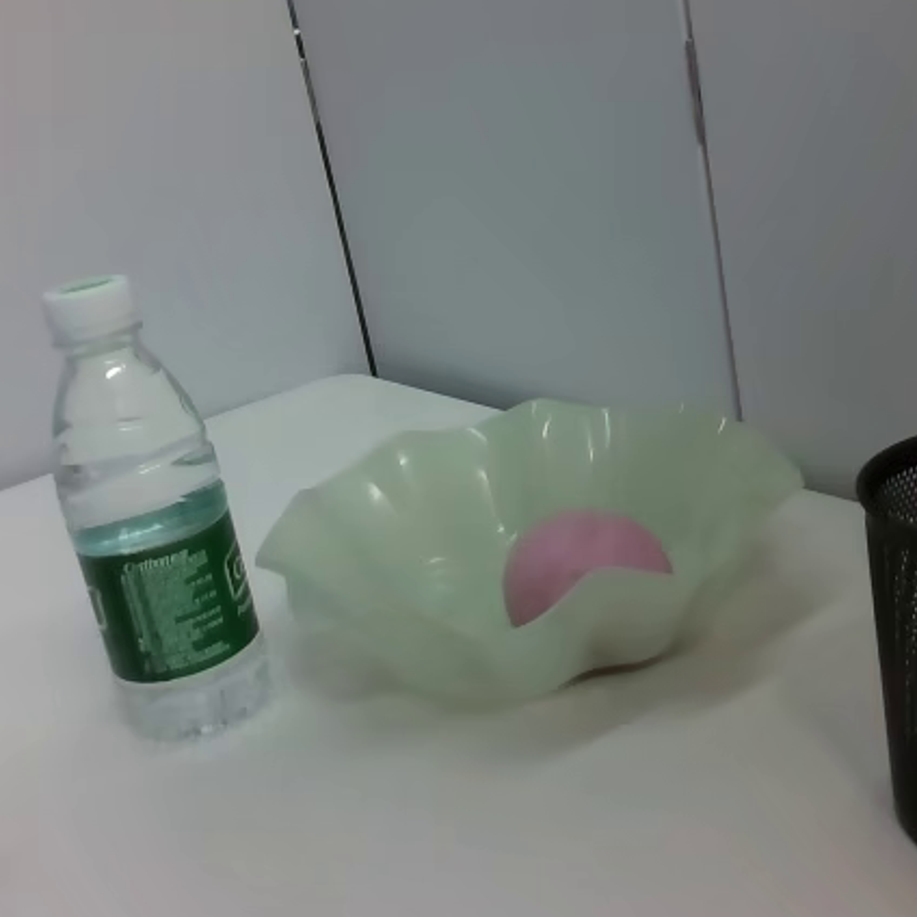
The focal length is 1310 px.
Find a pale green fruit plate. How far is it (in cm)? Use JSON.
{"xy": [390, 554], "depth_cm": 58.4}
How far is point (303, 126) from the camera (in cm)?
93.2
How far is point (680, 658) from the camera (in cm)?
49.5
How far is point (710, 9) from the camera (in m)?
0.58
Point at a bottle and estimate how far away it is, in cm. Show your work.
Pixel: (139, 487)
Edge pixels: (86, 281), (203, 731)
Apparent span = √((203 − 86)² + (731 − 281)²) = 465 px
Actual span ≈ 17.7 cm
Depth = focal length × actual span / apparent span = 1310 × 17.7 / 465 = 49.9 cm
